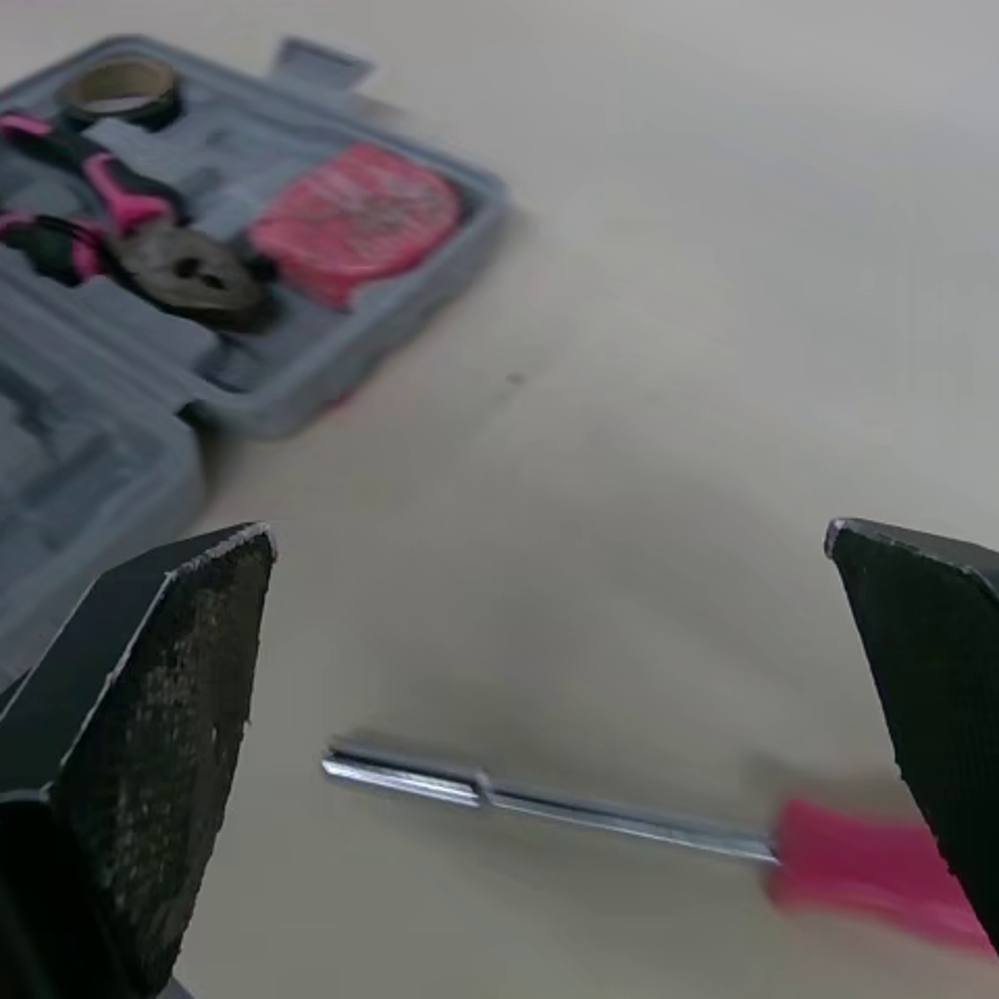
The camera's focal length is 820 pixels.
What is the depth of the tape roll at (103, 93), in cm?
31.3
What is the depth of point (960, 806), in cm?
7.4
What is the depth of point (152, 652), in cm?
6.6
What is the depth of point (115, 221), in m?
0.269
